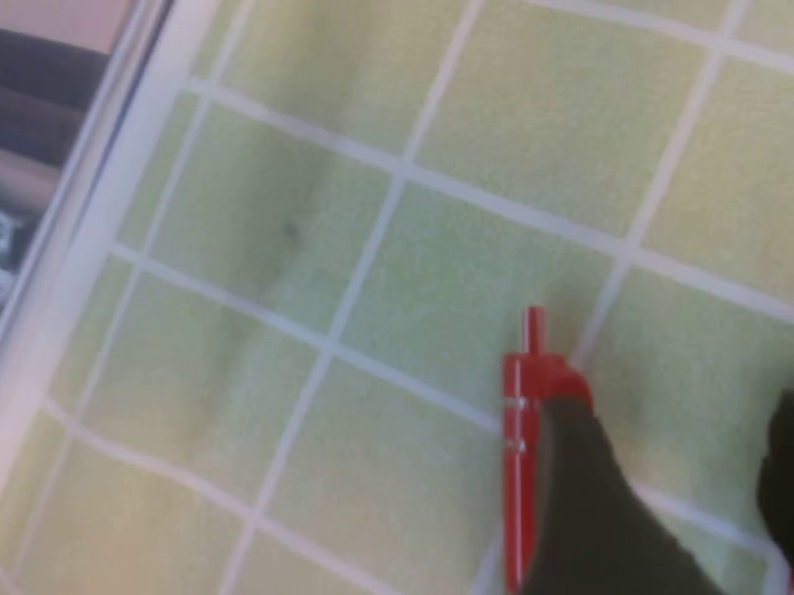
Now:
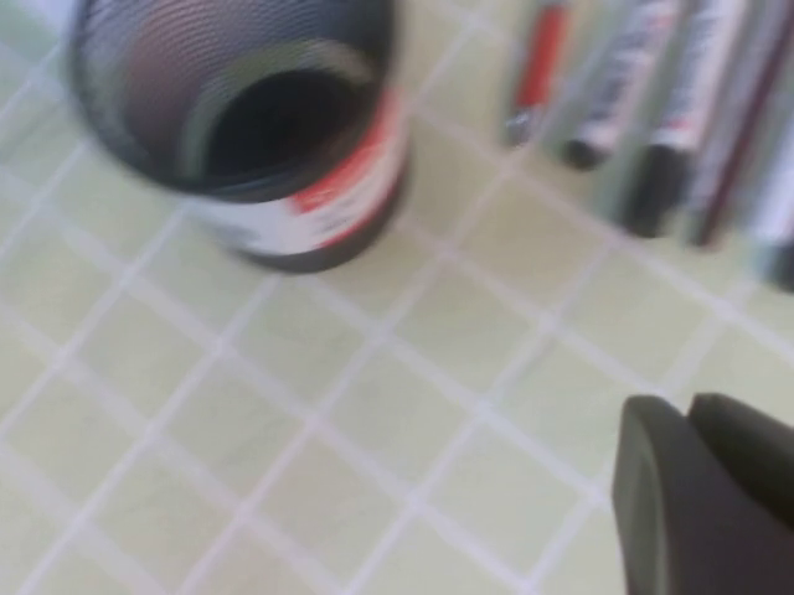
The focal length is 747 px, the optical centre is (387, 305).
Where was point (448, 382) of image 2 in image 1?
out of view
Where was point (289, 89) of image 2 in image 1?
out of view
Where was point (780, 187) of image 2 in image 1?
out of view
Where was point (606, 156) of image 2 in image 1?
out of view
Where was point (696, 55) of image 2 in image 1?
out of view
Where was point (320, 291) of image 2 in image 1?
out of view
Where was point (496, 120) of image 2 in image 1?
out of view
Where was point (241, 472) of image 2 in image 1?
out of view
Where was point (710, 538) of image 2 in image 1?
on the gripper
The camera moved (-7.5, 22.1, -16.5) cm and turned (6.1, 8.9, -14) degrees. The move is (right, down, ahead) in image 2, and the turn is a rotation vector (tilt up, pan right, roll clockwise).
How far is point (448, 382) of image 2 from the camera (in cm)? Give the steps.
Match in image 1: out of view, so can't triangulate
Estimated depth: about 27.4 cm
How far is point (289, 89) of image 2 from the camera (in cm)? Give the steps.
Match in image 1: out of view, so can't triangulate
Estimated depth: about 27.8 cm
